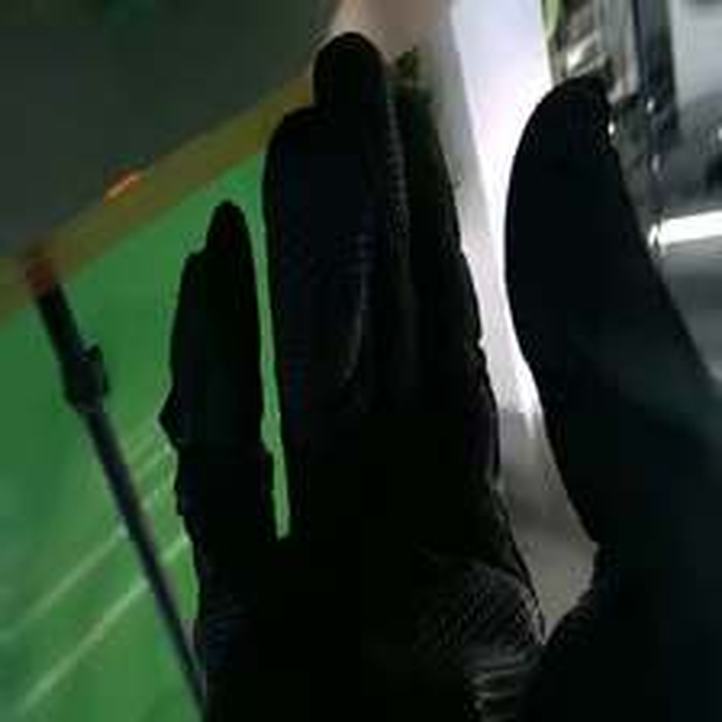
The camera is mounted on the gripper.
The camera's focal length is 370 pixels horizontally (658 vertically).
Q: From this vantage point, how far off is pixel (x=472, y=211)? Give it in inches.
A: Roughly 104.6 inches
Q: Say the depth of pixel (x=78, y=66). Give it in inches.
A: Roughly 6.0 inches
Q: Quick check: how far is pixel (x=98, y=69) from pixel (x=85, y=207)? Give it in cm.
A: Roughly 10.1 centimeters
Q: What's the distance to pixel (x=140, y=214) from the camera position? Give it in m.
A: Roughly 0.317 meters
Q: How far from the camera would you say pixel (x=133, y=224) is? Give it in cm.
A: Roughly 32.6 centimeters
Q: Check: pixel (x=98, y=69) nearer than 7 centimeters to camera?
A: No
